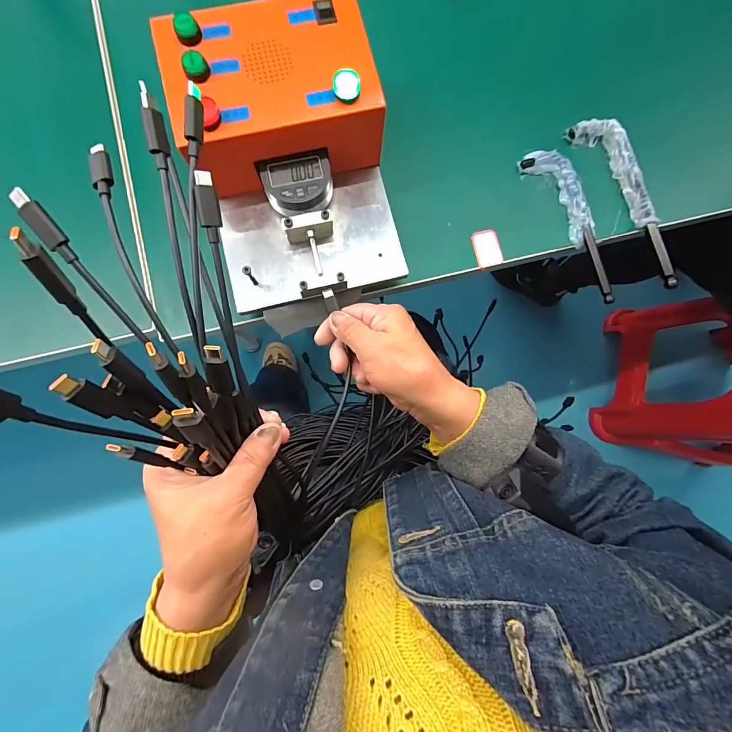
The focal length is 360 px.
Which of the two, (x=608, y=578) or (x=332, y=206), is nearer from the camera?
(x=608, y=578)

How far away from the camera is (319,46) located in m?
0.26

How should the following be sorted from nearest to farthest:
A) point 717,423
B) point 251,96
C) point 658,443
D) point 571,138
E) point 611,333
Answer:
point 251,96 → point 571,138 → point 717,423 → point 658,443 → point 611,333

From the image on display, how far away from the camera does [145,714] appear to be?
0.697 ft

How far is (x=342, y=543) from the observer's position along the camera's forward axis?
0.900 ft

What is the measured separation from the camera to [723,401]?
764 millimetres

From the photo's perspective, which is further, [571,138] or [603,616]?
[571,138]

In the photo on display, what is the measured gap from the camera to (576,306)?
110.1 cm

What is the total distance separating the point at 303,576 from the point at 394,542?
0.06 meters

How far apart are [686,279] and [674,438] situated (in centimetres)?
40.4

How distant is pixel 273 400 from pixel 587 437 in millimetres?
1058

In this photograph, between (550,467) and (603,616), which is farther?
(550,467)

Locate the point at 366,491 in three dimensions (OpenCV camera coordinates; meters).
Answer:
(0.001, 0.124, 0.363)

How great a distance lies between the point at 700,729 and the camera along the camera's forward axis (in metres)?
0.13

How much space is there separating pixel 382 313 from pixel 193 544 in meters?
0.19

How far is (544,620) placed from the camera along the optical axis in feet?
0.50

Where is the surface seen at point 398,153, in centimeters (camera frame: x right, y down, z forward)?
(3.3, -21.6, 36.5)

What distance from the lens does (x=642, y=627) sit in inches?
6.21

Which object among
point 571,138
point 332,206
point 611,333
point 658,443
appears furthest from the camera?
point 611,333

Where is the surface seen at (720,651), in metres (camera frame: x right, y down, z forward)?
(0.133, 0.107, 0.138)

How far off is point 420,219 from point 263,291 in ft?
0.56

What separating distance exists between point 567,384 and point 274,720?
1289 mm

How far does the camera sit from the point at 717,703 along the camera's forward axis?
13.0 cm
